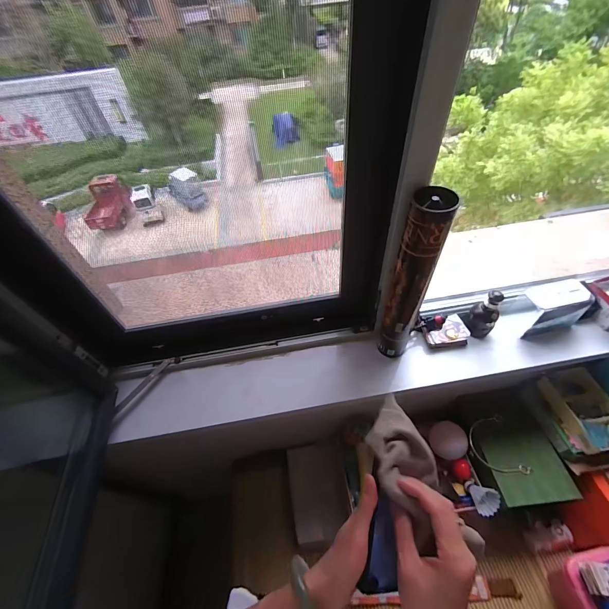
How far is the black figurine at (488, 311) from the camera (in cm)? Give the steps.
Opposite edges: (497, 290), (474, 338)
Actual size ≈ 12.2 cm
Size in the image = √((497 − 474)² + (338 − 290)²) = 53 px
Focal length ≈ 310 px
Depth = focal length × actual size / size in the image = 310 × 12.2 / 53 = 71.4 cm
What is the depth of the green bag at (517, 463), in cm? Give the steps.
Opposite edges: (470, 410), (580, 498)
Actual size ≈ 36.4 cm
Size in the image = √((580 − 470)² + (498 − 410)²) = 141 px
Depth = focal length × actual size / size in the image = 310 × 36.4 / 141 = 80.0 cm
